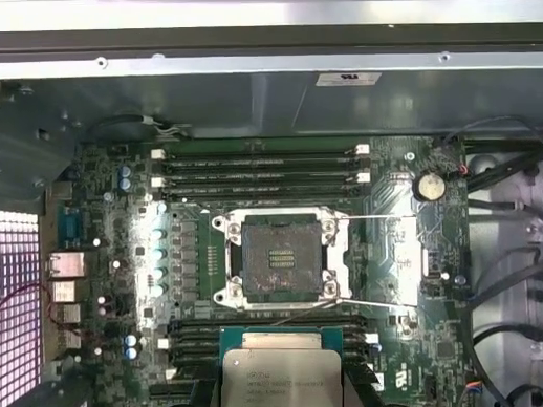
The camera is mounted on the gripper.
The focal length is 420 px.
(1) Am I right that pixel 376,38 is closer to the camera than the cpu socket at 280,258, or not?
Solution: yes
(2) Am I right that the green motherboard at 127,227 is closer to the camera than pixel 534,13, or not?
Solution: yes
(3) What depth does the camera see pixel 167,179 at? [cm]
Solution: 30.0 cm
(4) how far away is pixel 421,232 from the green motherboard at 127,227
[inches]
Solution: 8.8 in
